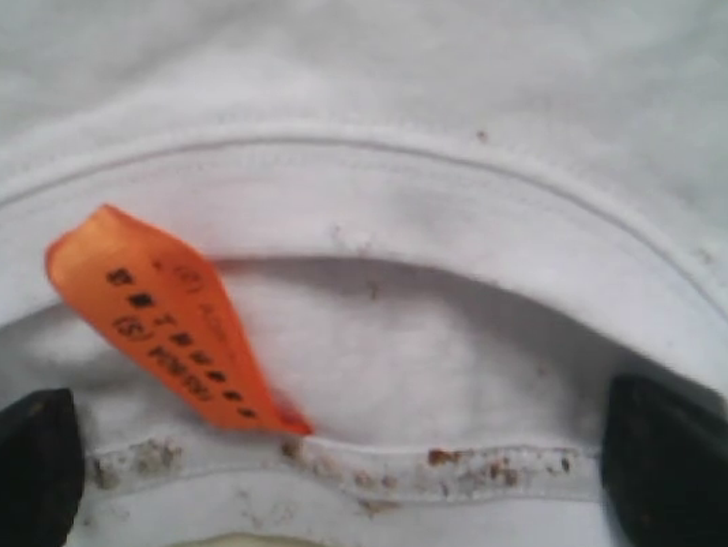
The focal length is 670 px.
<question>From the camera, how far is point x=575, y=250? Tell me briefly.</question>
<answer>4.5 in or so.</answer>
<question>Depth of point x=461, y=501 from the viewer? Answer in a sentence.</question>
<answer>I'd say 5.2 in.</answer>
<question>Report the depth value at point x=221, y=251. Tell me briefly.</question>
<answer>4.5 in, roughly.</answer>
<question>Distance from point x=420, y=368 to point x=461, y=501? Tell me briefly.</question>
<answer>Around 1.1 in, point to point.</answer>
<question>Along the viewing direction, how far away is point x=420, y=368? Answer in a sentence.</question>
<answer>Its depth is about 4.9 in.</answer>
<question>Distance of point x=565, y=516 from the lens? Tell me briefly.</question>
<answer>Somewhere near 5.2 in.</answer>
<question>Checking: how far is point x=495, y=528 from my camera right now? Tell me briefly.</question>
<answer>5.2 in.</answer>
